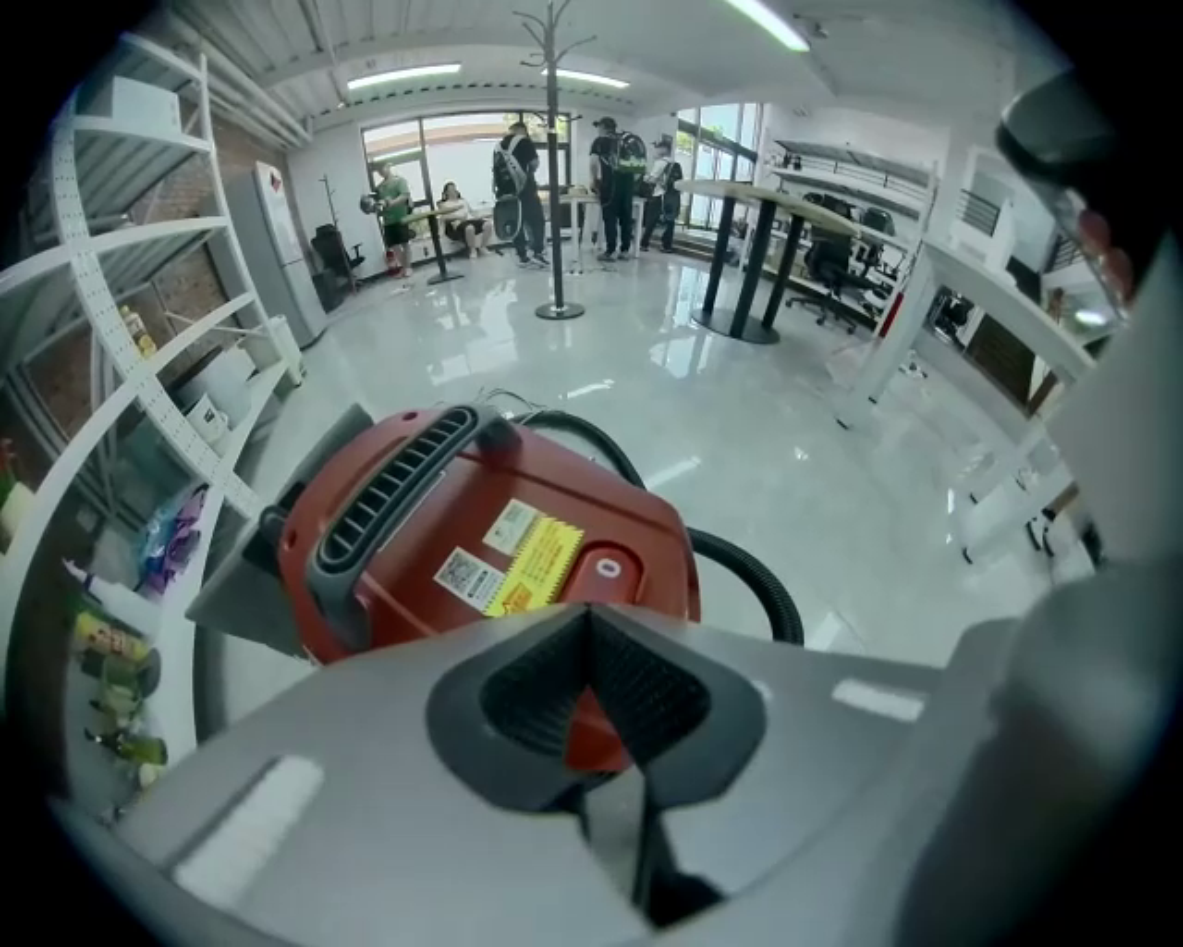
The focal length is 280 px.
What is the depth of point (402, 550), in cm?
12.9
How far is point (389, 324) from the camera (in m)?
1.63
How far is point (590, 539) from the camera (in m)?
0.15
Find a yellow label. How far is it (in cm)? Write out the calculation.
Location: (540, 566)
Opposite edges: (515, 562), (559, 586)
Span in pixels = √((559 - 515)² + (586 - 562)²) = 50 px
Actual span ≈ 2.4 cm
Depth = focal length · actual span / span in pixels = 280 · 2.4 / 50 = 13.4 cm
